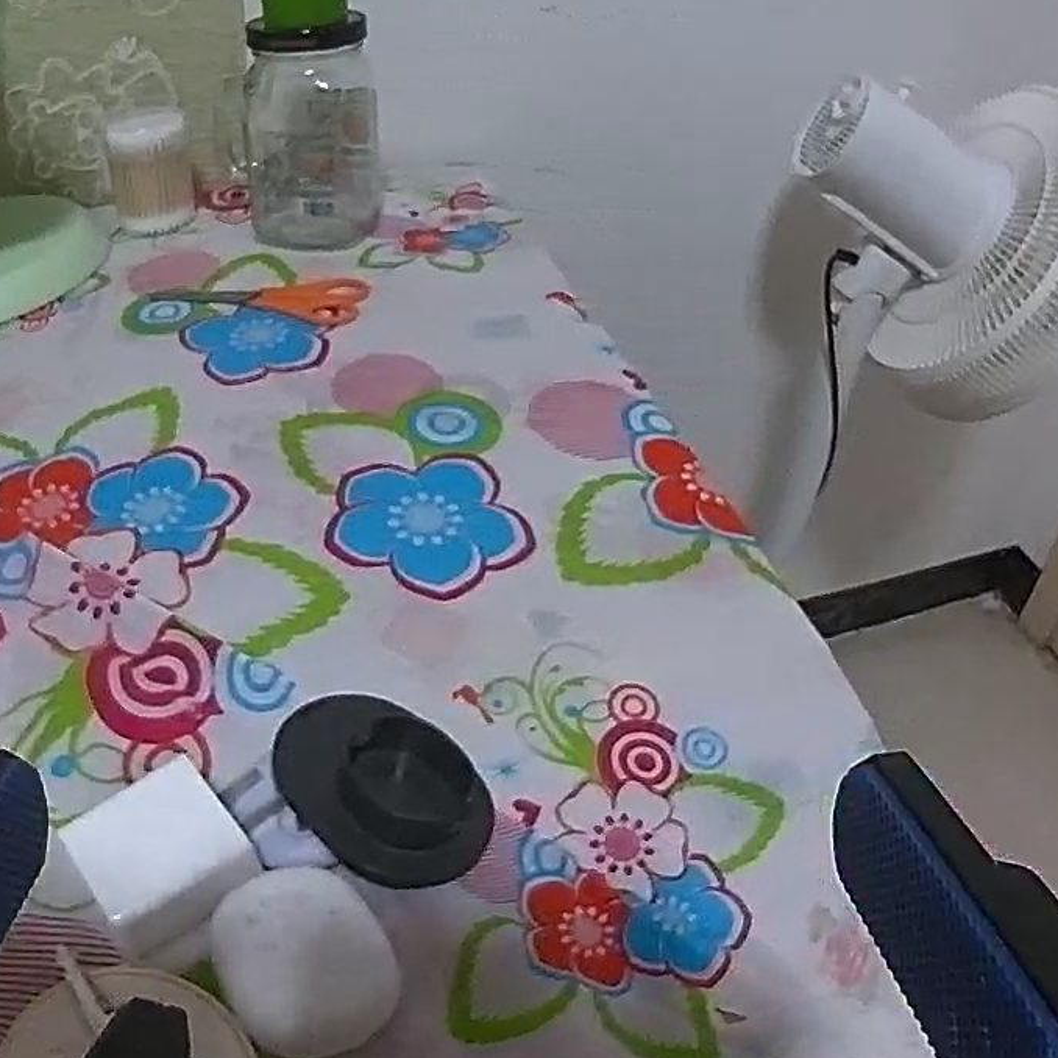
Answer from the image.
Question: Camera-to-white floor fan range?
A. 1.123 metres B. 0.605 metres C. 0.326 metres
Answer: B. 0.605 metres

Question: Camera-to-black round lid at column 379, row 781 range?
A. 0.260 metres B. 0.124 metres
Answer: A. 0.260 metres

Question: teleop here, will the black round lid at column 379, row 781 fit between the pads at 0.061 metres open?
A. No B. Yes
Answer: B. Yes

